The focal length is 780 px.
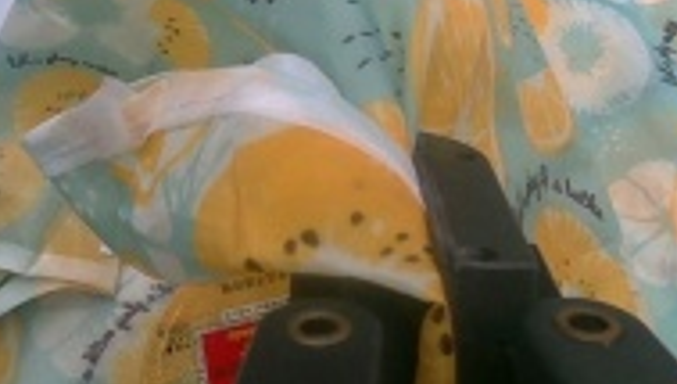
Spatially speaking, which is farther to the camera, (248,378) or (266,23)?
(266,23)

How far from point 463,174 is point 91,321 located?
0.521ft

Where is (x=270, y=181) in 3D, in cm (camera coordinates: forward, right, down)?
(8.9, -0.8, -0.1)

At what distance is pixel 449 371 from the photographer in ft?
0.261

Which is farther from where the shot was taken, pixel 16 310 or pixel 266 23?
pixel 16 310

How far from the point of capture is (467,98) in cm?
13.5

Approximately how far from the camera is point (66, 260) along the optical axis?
223 mm

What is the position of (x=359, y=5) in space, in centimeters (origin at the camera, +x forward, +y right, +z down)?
(11.2, 0.3, -2.7)

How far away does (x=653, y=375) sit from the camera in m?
0.066

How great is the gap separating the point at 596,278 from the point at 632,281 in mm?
17

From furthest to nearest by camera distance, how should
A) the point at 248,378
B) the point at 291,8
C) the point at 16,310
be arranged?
the point at 16,310
the point at 291,8
the point at 248,378

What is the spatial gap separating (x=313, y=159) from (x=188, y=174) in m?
0.017

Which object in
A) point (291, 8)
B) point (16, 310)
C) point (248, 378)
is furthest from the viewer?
point (16, 310)

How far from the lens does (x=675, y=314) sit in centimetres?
21.8

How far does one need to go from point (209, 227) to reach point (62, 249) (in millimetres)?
146

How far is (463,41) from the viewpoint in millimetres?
133

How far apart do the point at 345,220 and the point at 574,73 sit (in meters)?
0.195

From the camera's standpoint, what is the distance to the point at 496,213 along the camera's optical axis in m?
0.089

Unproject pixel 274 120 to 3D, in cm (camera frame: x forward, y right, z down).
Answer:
(9.0, -0.8, -0.8)

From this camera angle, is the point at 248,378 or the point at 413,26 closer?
the point at 248,378

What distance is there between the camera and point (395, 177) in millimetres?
90

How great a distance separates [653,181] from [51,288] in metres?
0.181

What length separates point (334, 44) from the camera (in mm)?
107
